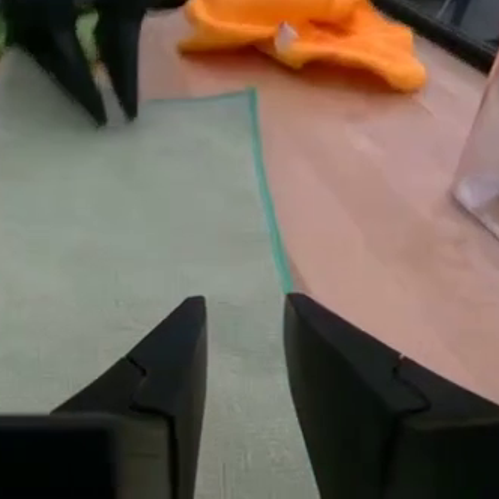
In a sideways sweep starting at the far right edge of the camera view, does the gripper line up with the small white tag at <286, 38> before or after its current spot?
before
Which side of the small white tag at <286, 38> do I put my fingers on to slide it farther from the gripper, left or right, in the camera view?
left
